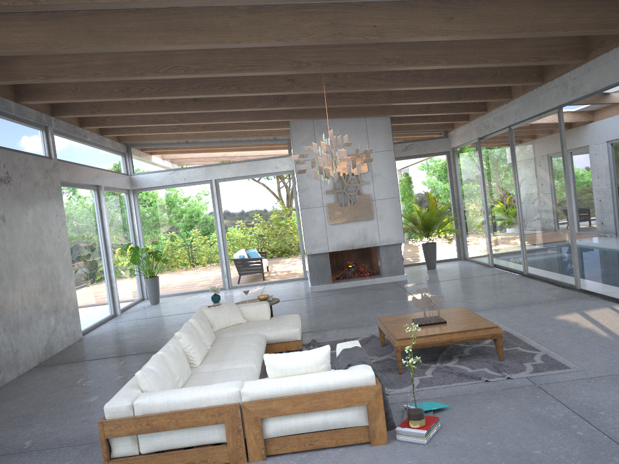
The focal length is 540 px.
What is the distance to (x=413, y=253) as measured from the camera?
13.2m

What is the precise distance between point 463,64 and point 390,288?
15.5ft

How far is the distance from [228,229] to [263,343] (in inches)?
287

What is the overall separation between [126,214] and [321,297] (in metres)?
5.41

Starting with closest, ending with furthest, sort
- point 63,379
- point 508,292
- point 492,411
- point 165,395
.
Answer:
point 165,395, point 492,411, point 63,379, point 508,292

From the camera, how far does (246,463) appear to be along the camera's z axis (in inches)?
146

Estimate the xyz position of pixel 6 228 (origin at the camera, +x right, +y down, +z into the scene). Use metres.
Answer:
(-4.01, -0.05, 7.10)

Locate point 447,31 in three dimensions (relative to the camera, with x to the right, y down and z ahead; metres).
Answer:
(1.43, -2.09, 5.58)

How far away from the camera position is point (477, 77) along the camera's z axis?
7.96 meters

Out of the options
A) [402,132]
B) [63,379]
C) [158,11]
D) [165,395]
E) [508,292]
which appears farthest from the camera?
[402,132]

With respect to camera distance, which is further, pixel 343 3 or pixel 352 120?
pixel 352 120

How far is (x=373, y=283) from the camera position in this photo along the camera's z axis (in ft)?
36.1

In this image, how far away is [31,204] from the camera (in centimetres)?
785

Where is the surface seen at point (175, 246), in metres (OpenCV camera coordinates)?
(-3.16, 0.33, 12.59)

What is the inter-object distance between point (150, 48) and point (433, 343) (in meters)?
4.13

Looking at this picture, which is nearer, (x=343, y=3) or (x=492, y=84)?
(x=343, y=3)

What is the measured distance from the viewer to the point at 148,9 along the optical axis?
5488mm

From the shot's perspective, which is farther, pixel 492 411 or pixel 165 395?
pixel 492 411

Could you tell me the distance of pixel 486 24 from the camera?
5585 mm

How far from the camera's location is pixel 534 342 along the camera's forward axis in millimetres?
5638

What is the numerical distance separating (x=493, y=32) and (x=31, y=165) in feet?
21.7

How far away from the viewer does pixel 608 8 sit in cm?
561

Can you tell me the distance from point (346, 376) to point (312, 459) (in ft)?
1.96
